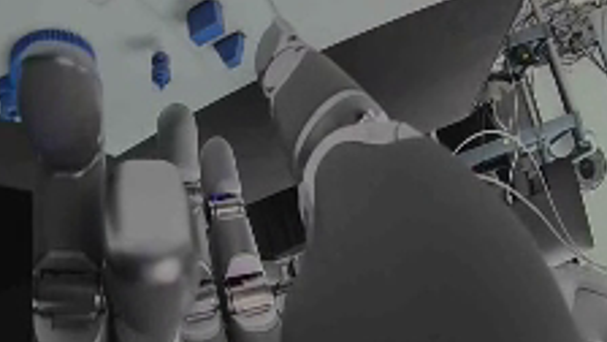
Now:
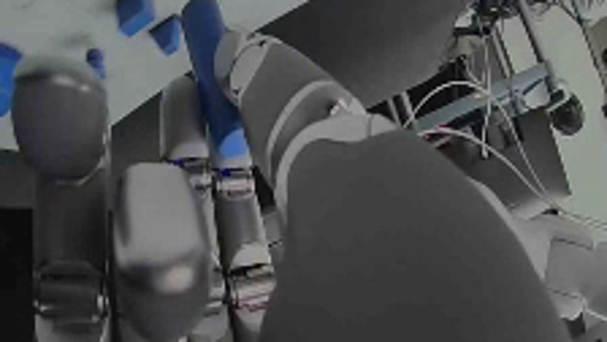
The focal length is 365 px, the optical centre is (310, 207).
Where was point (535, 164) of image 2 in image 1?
[561, 212]
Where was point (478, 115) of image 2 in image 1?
[505, 160]
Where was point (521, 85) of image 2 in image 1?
[548, 134]
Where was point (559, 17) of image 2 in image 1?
[588, 69]
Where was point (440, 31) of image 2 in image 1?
[475, 73]
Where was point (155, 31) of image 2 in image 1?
[220, 44]
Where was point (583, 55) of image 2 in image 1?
out of view
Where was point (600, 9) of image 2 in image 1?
out of view
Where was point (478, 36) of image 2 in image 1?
[508, 82]
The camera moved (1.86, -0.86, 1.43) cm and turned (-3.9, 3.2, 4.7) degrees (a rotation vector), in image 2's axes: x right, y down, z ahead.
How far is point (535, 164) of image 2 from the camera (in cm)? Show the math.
Match in image 1: (561, 212)
Lens distortion: too large to triangulate
Estimated depth ≈ 135.9 cm
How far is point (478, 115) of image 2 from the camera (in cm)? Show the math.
Match in image 1: (505, 160)
Lens distortion: too large to triangulate
Estimated depth ≈ 136.7 cm
